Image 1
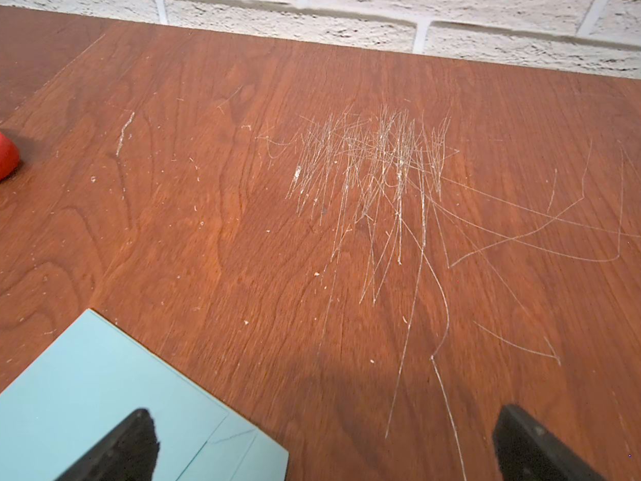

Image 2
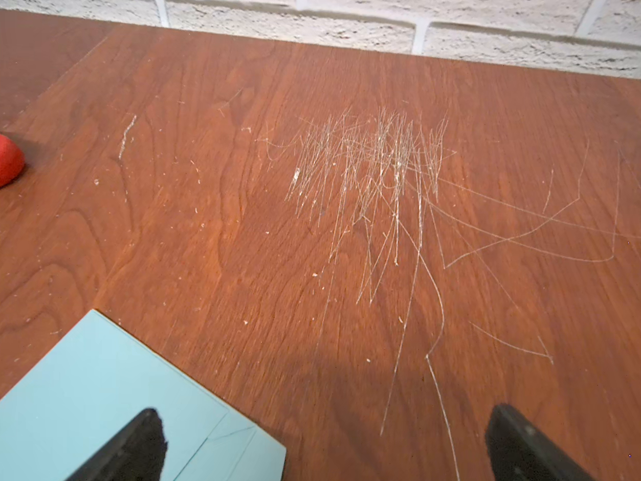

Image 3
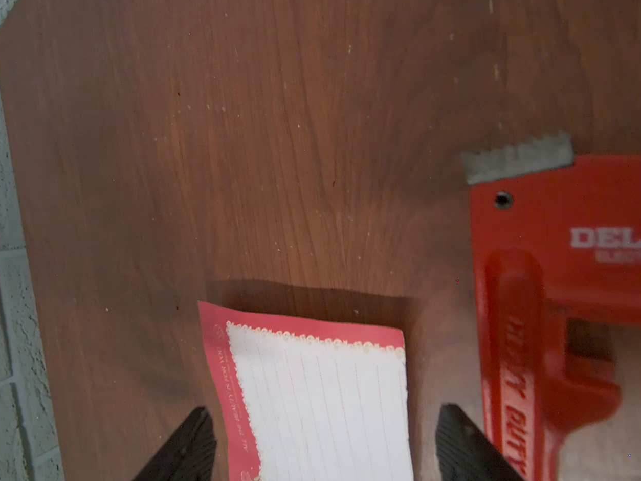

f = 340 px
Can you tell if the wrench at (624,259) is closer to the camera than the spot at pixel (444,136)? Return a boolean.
True
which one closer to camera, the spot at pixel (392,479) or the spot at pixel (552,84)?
The spot at pixel (552,84).
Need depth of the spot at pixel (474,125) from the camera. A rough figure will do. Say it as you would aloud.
Eleven centimetres.
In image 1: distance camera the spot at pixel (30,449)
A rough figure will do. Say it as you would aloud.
Fifteen centimetres.
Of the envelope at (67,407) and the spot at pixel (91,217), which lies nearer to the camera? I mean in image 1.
The envelope at (67,407).
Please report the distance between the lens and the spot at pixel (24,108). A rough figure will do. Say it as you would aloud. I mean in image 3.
Thirty-seven centimetres.
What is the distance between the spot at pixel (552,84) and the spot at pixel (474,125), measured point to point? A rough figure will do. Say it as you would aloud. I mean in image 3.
Two centimetres.
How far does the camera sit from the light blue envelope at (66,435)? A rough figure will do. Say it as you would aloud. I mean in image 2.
Sixteen centimetres.
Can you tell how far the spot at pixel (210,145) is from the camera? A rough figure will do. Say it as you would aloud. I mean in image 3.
Nineteen centimetres.
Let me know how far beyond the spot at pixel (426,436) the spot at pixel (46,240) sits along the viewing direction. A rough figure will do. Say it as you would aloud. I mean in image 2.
Six centimetres.
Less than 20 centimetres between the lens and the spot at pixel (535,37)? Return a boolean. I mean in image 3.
True
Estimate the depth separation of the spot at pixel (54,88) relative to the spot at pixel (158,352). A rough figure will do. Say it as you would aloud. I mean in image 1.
Thirteen centimetres.
